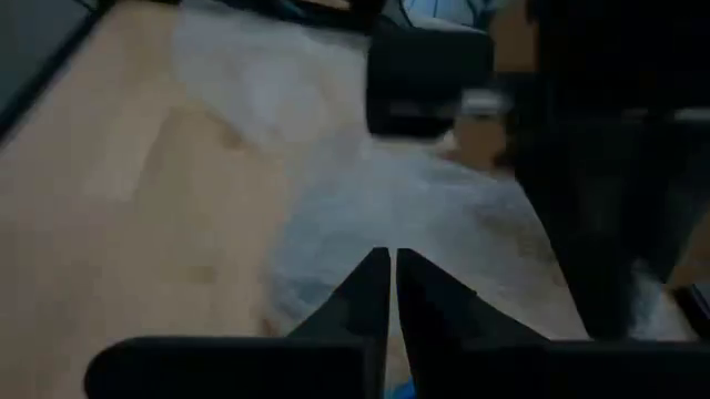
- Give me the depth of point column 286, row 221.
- Point column 286, row 221 sits about 13.9 in away.
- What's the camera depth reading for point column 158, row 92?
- That's 16.0 in.
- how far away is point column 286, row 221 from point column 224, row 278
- Straight line: 3.2 in.
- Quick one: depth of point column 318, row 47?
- It's 21.7 in away.
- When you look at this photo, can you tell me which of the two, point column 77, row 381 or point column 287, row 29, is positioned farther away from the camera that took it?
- Point column 287, row 29 is farther.
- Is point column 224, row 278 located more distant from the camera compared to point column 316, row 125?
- No.
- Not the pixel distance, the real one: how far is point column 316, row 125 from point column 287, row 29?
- I get 8.7 in.
